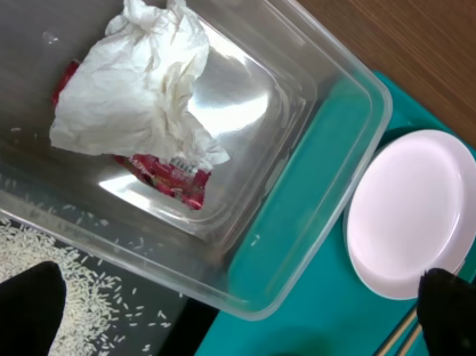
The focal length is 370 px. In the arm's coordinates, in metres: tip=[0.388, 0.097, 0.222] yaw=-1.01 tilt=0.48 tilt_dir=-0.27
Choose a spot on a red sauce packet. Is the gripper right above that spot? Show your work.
Red sauce packet: pixel (177, 179)
Spot straight below the gripper: (151, 164)
Offset right in the picture ≈ 0.019 m
Offset up in the picture ≈ -0.013 m
Picture right, in the arm's axes = (cos(yaw), sin(yaw)) = (cos(-1.01), sin(-1.01)) = (0.532, -0.847)
Picture up, in the arm's axes = (-sin(yaw), cos(yaw)) = (0.847, 0.532)
Move = offset right × picture right + offset up × picture up = 0.019 × (0.532, -0.847) + (-0.013) × (0.847, 0.532) = (-0.001, -0.023) m
Target = tip + move = (0.388, 0.097) + (-0.001, -0.023) = (0.387, 0.074) m
Distance to move = √((-0.001)² + (-0.023)²) = 0.023 m
Lined up (within 0.02 m)? 0.023 ≥ 0.02, so no
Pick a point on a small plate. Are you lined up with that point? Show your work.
Small plate: pixel (413, 213)
Spot straight below the gripper: (151, 164)
Offset right in the picture ≈ 0.291 m
Offset up in the picture ≈ -0.080 m
Picture right, in the arm's axes = (cos(yaw), sin(yaw)) = (cos(-1.01), sin(-1.01)) = (0.532, -0.847)
Picture up, in the arm's axes = (-sin(yaw), cos(yaw)) = (0.847, 0.532)
Move = offset right × picture right + offset up × picture up = 0.291 × (0.532, -0.847) + (-0.080) × (0.847, 0.532) = (0.087, -0.289) m
Target = tip + move = (0.388, 0.097) + (0.087, -0.289) = (0.475, -0.192) m
Distance to move = √(0.087² + (-0.289)²) = 0.302 m
Lined up (within 0.02 m)? 0.302 ≥ 0.02, so no
